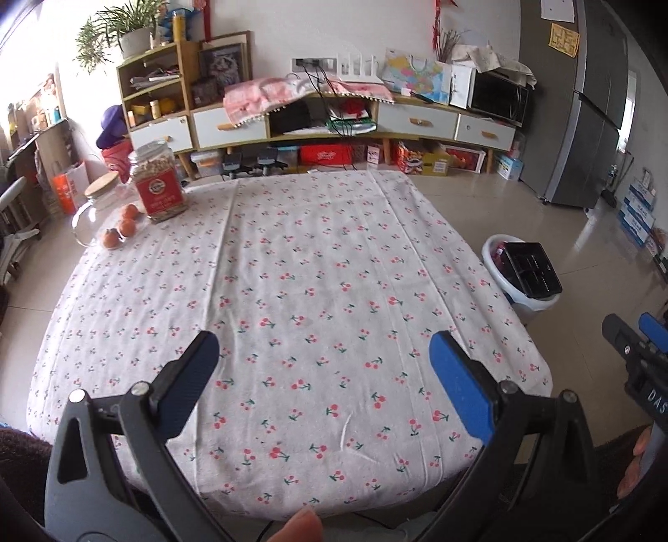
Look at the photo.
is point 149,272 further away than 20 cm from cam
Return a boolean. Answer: true
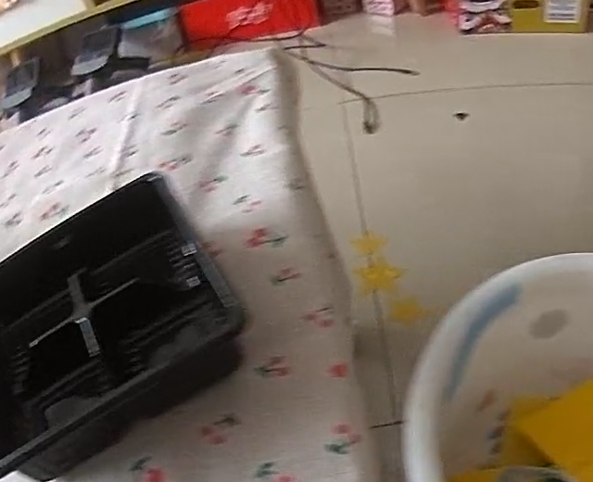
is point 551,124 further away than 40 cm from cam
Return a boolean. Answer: true
